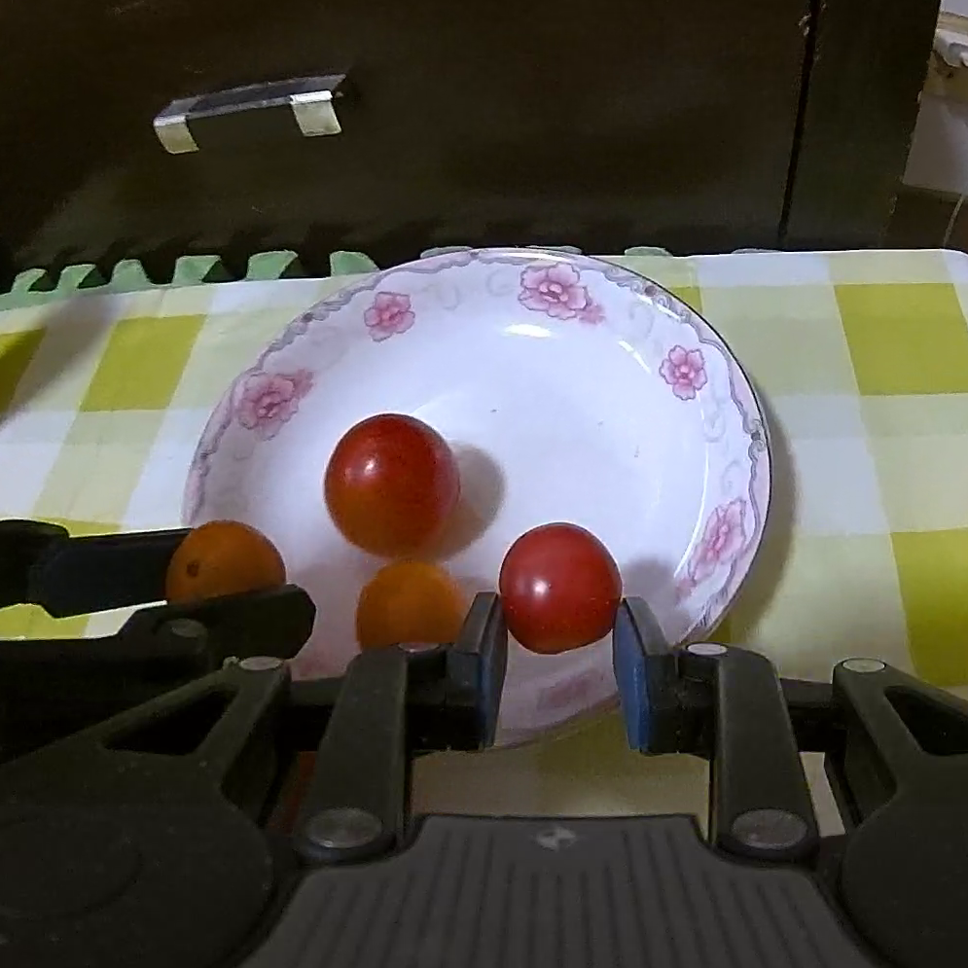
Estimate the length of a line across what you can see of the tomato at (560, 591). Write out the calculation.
True size ≈ 2.5 cm
Endpoints: (544, 526), (574, 647)
Apparent size = √((574 - 544)² + (647 - 526)²) = 125 px
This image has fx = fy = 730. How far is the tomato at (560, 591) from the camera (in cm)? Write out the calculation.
Distance = focal length × true size / apparent size = 730 × 2.5 / 125 = 14.6 cm
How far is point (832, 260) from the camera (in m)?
0.290
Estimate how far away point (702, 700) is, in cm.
9.8
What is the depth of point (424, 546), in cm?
22.9
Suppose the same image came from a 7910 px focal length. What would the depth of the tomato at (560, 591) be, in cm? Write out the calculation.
Distance = focal length × true size / apparent size = 7910 × 2.5 / 125 = 158.2 cm
